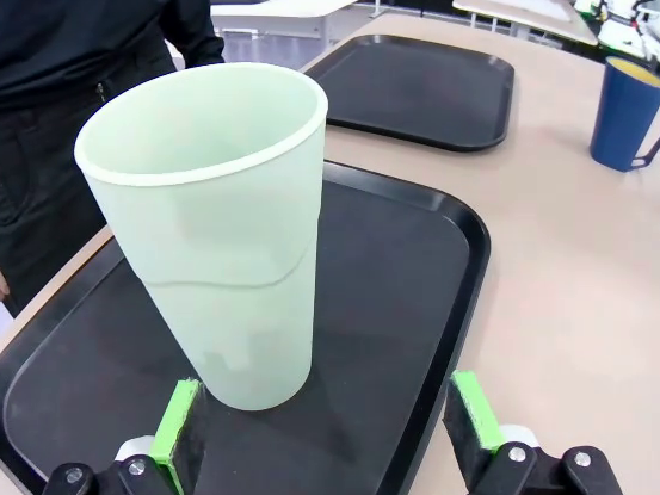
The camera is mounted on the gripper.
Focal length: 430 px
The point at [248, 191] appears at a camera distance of 11.7 centimetres.
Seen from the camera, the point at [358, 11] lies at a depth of 425.6 centimetres.
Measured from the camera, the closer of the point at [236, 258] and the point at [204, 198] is the point at [204, 198].
